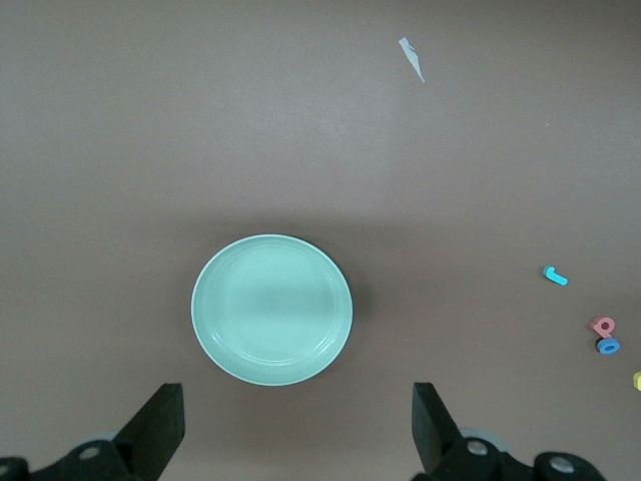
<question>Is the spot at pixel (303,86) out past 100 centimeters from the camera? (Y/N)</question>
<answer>N</answer>
